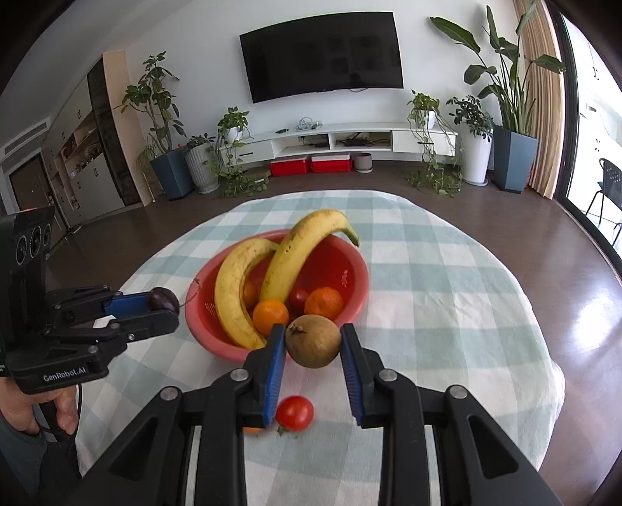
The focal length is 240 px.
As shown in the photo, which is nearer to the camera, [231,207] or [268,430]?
[268,430]

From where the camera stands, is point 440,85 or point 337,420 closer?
point 337,420

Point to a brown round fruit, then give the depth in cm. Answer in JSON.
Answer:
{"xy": [313, 341], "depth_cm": 10.0}

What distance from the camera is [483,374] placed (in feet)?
0.556

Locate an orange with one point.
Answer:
(252, 429)

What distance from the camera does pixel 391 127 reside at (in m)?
1.516

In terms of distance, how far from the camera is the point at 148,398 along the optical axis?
0.641 feet

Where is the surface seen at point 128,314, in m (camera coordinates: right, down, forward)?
(-0.150, 0.036, 0.149)

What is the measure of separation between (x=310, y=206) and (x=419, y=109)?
1573 mm

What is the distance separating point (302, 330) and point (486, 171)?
2.196m

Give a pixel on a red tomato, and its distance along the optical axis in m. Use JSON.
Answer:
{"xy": [294, 413], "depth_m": 0.161}

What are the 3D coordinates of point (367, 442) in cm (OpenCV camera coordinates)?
(4.5, 14.0, 15.3)

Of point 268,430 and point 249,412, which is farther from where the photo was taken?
point 268,430

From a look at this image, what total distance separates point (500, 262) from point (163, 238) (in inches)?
77.82

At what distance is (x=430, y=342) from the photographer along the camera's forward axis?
0.213m

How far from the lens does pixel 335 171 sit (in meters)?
1.945

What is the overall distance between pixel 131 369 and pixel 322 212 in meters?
0.319

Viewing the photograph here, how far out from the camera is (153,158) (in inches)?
78.85

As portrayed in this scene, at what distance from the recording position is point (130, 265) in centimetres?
140.8

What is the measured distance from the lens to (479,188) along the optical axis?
1.518m

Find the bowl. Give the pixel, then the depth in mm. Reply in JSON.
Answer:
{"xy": [356, 280], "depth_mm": 223}
